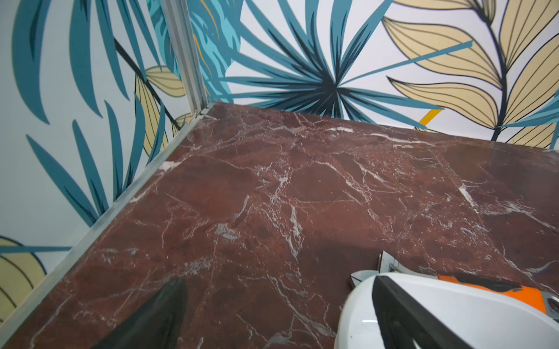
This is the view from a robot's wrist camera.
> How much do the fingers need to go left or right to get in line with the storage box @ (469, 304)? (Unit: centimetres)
13.6 right
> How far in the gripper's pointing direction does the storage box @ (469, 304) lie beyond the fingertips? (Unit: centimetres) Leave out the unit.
2.2
